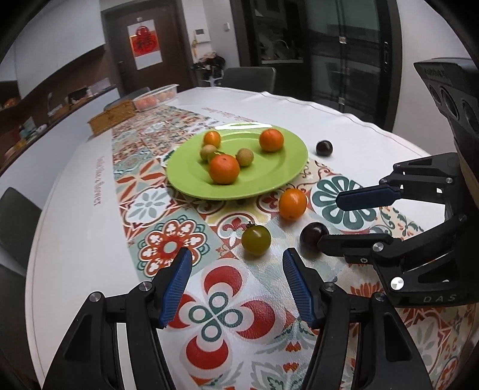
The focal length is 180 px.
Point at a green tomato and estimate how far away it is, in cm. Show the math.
Pixel: (256, 240)
Opposite edges: (249, 254), (262, 225)
Span in the image = √((262 − 249)² + (254 − 225)²) = 32 px
True span ≈ 2.9 cm
Distance = focal length × true span / span in the image = 180 × 2.9 / 32 = 16.3 cm
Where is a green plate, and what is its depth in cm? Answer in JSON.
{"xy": [269, 183], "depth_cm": 21.5}
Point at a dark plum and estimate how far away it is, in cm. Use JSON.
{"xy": [313, 235], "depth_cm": 15.6}
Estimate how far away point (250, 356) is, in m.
0.11
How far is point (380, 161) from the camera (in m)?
0.25
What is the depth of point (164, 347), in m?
0.11
